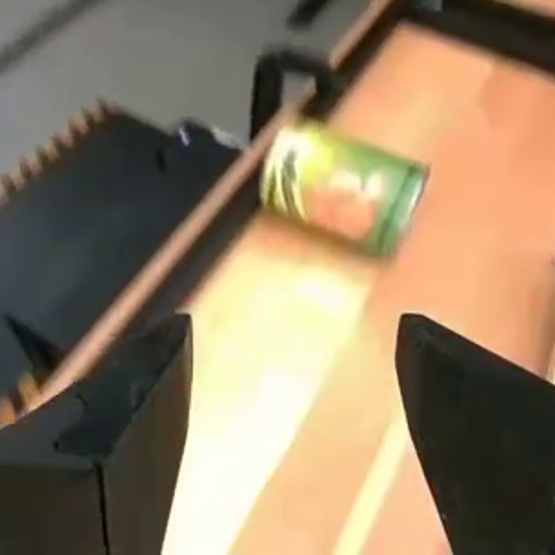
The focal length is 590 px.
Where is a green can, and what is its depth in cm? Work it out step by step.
Pixel: (343, 188)
Opposite edges: (268, 156), (410, 214)
Span in the image = √((410 - 268)² + (214 - 156)²) = 153 px
True span ≈ 10.1 cm
Distance from the camera = focal length × true span / span in the image = 590 × 10.1 / 153 = 38.9 cm
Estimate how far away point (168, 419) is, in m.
0.08
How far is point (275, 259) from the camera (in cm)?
41.8
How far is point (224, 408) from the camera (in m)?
0.35
